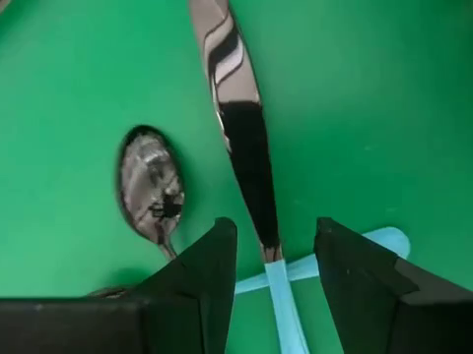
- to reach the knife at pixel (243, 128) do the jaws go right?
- no
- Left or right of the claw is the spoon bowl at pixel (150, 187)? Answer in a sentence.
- To center on the spoon bowl at pixel (150, 187), the arm must translate left.
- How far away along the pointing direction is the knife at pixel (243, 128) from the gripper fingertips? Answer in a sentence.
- Looking down the gripper's axis, the fingertips are behind the knife at pixel (243, 128) by 3.9 cm.
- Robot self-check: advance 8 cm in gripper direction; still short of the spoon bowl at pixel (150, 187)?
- no
